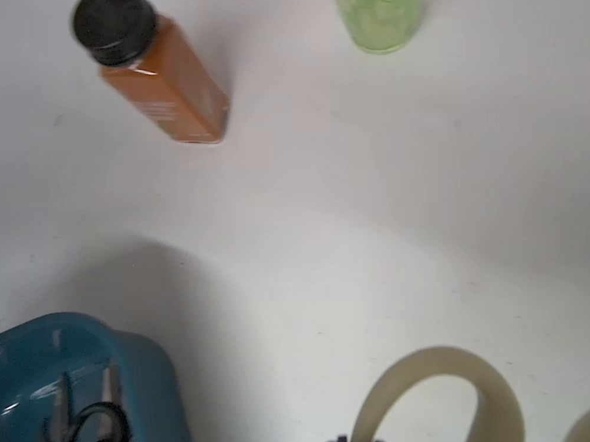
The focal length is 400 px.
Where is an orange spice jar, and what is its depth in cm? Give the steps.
Position in the image: (143, 53)
Opposite edges: (125, 98), (182, 32)
Apparent size = √((182 − 125)² + (98 − 32)²) = 87 px
Real size ≈ 5.1 cm
Depth = focal length × real size ÷ apparent size = 400 × 5.1 ÷ 87 = 23.4 cm
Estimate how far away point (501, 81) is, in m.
0.285
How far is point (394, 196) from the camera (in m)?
0.275
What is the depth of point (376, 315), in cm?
25.8
